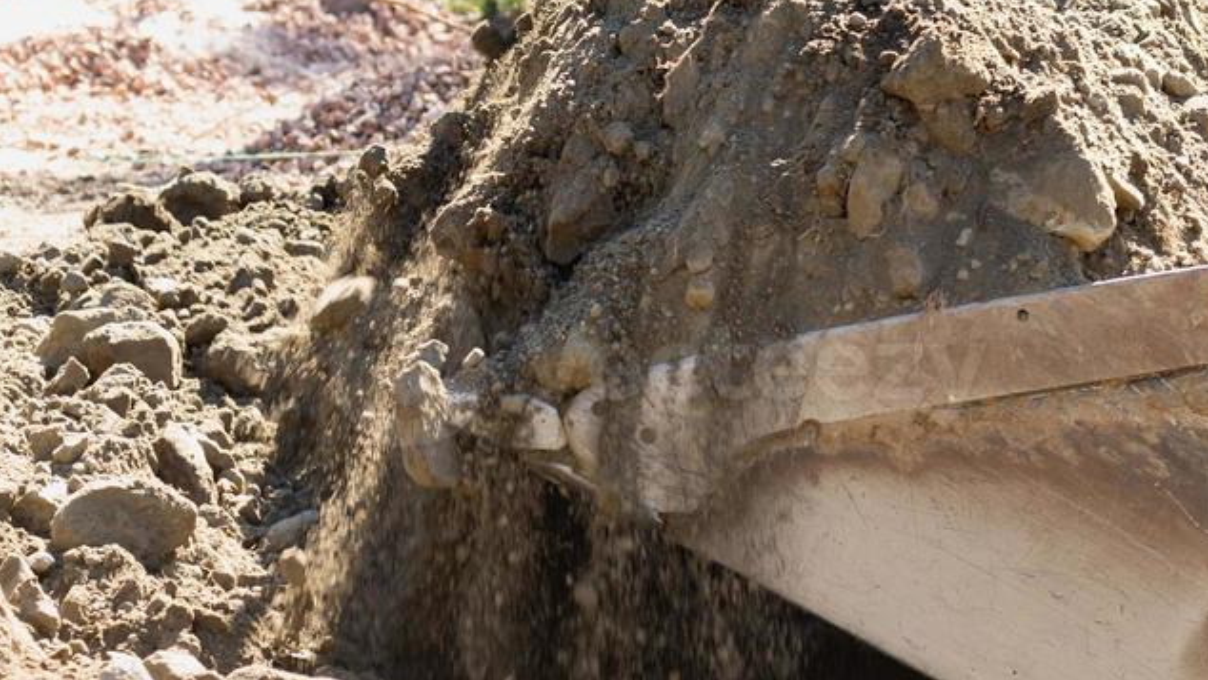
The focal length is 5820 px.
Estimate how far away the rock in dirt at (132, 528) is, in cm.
893.7
